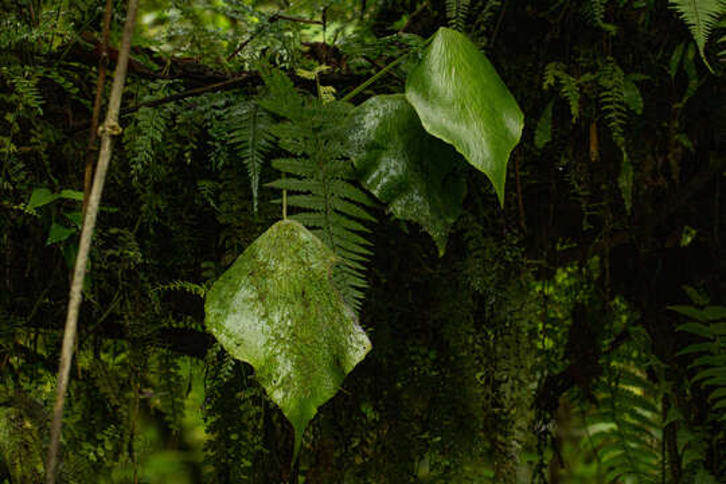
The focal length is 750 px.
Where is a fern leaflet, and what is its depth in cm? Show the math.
Location: (321, 179)
Opposite edges: (276, 71), (359, 305)
Size in the image = √((359 − 276)² + (305 − 71)²) = 248 px
Real size ≈ 28.5 cm
Depth = focal length × real size ÷ size in the image = 750 × 28.5 ÷ 248 = 86.2 cm
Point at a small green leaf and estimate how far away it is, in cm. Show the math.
Location: (288, 320)
Opposite edges: (261, 237), (296, 455)
Size in the image = √((296 − 261)² + (455 − 237)²) = 221 px
Real size ≈ 21.3 cm
Depth = focal length × real size ÷ size in the image = 750 × 21.3 ÷ 221 = 72.3 cm
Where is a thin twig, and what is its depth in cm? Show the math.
Location: (179, 97)
Opposite edges: (70, 128), (256, 75)
Size in the image = √((256 − 70)² + (128 − 75)²) = 193 px
Real size ≈ 23.5 cm
Depth = focal length × real size ÷ size in the image = 750 × 23.5 ÷ 193 = 91.3 cm
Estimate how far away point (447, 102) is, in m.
0.778
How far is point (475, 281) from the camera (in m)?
1.037
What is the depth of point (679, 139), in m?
1.111
